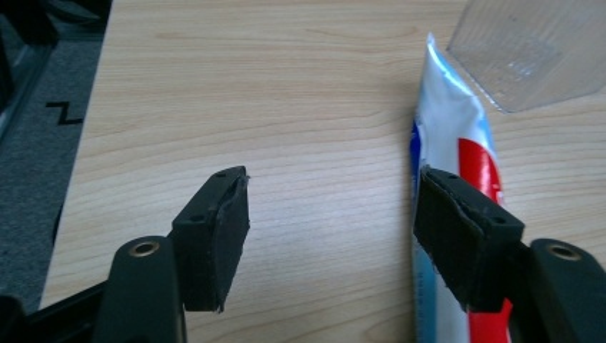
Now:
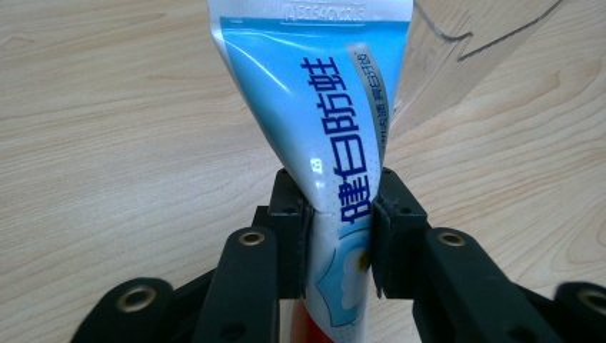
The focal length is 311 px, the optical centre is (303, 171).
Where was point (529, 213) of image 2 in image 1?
out of view
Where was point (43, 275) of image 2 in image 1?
[211, 147]
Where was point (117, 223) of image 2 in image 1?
[275, 123]
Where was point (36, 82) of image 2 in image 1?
[220, 19]
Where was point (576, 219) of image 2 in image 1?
out of view
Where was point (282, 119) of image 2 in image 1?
moved
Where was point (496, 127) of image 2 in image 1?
out of view
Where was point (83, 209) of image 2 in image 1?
[248, 107]
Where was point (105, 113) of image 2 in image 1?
[270, 47]
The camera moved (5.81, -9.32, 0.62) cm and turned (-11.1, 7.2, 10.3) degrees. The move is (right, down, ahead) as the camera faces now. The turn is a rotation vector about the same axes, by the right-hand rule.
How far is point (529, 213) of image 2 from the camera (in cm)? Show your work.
Match in image 1: out of view, so can't triangulate
Depth ≈ 21.5 cm
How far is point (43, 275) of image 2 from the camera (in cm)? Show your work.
Match in image 1: (211, 147)
Lens distortion: small
Without the rotation = (211, 147) rotated by (11.1, -7.2, -10.3) degrees = (154, 104)
Disparity in y = 104 - 275 = -171 px
Pixels from centre = 104 - 171 = -67 px
Depth = (focal length · move down - pixels from centre · move ahead) / disparity = (311 · (-9.32) - (-67) · 0.62) / (-171) = (-2898.52 - (-41.54)) / (-171) = -2856.98 / (-171) = 16.7 cm
